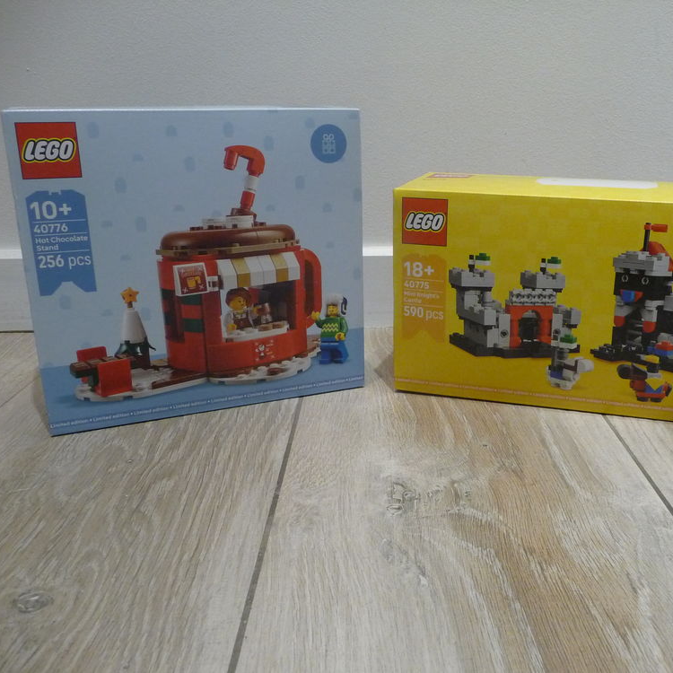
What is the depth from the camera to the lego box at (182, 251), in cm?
48.3
